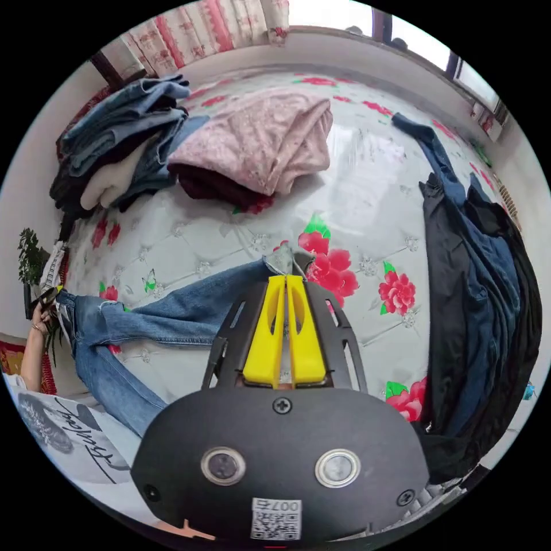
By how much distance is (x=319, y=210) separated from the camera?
1.106 feet

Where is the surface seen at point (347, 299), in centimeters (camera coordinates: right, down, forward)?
(14.0, 3.8, 29.9)

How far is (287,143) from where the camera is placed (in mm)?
264

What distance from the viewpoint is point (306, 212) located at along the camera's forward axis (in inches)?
13.35

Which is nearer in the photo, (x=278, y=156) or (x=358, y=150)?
(x=278, y=156)

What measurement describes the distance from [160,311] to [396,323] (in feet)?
1.68

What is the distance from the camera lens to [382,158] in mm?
354

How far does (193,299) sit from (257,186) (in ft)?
0.86

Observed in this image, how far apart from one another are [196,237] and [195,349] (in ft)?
0.86

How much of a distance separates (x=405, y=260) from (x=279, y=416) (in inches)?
15.86

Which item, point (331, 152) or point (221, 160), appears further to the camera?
point (331, 152)

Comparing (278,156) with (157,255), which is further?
(157,255)

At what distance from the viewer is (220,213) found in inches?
14.18

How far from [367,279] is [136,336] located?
54.2 centimetres

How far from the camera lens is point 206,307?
0.985ft

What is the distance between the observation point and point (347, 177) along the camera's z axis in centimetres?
34.9

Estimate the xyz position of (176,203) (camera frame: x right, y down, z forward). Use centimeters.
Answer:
(-29.1, -22.4, 38.6)

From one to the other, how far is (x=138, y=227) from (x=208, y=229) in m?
0.29

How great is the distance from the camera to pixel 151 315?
0.30 metres

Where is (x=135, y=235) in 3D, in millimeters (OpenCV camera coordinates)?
(-459, -146, 392)

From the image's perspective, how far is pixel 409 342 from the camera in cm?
26.6
